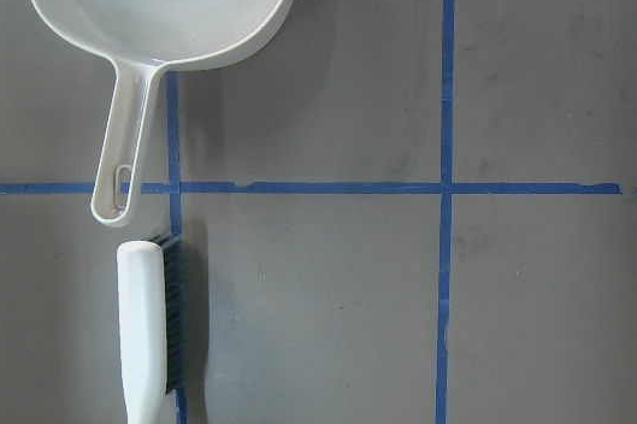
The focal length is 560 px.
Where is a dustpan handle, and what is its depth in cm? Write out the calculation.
Location: (131, 115)
Edges: (110, 226), (139, 66)
Apparent span = sqrt((139 - 110)**2 + (226 - 66)**2) = 163 px
True span ~ 13.0 cm
Depth = focal length * true span / apparent span = 560 * 13.0 / 163 = 44.7 cm
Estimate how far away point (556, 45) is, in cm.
48.0
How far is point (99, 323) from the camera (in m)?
0.520
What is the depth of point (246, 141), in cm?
49.7
